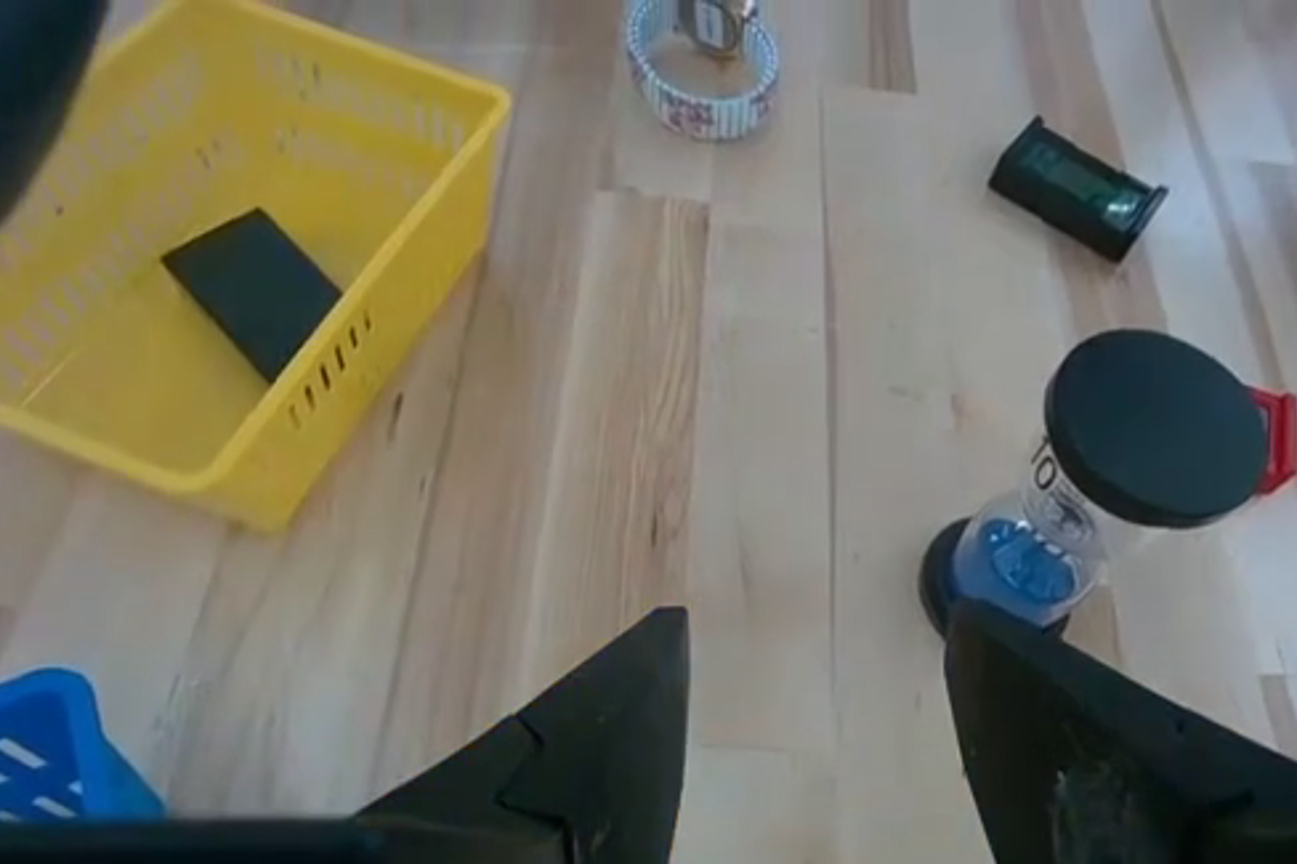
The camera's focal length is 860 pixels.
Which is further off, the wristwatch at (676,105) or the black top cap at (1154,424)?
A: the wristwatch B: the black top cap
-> A
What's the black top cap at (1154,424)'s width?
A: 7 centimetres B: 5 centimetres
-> B
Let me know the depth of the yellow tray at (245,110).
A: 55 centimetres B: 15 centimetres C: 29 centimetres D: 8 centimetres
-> C
